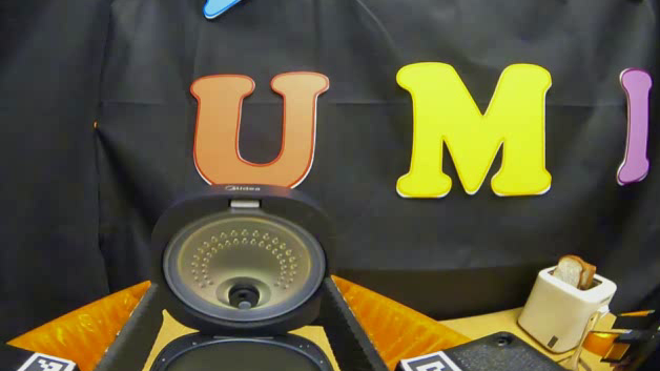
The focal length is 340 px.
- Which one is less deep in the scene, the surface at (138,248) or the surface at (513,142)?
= surface at (513,142)
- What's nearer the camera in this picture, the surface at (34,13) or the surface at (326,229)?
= surface at (326,229)
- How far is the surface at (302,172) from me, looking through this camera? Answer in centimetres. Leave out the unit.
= 65.4
